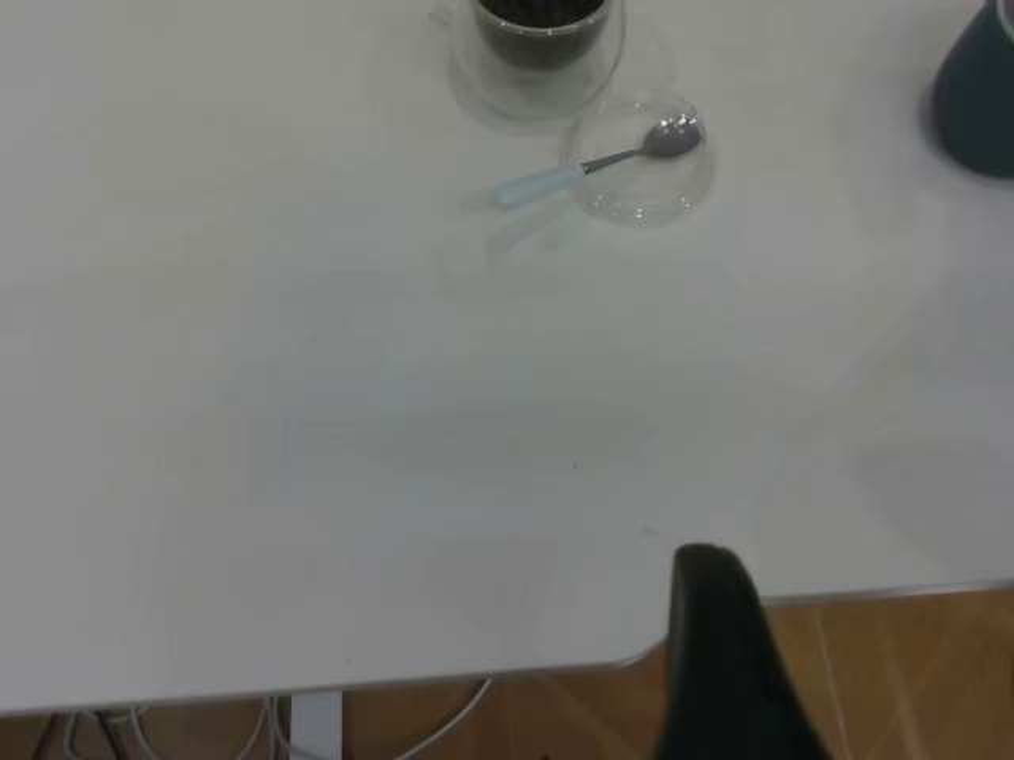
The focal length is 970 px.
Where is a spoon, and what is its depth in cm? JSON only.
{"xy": [670, 138], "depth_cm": 57.6}
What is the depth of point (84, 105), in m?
0.590
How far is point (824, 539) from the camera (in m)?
0.485
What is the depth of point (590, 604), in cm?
47.0
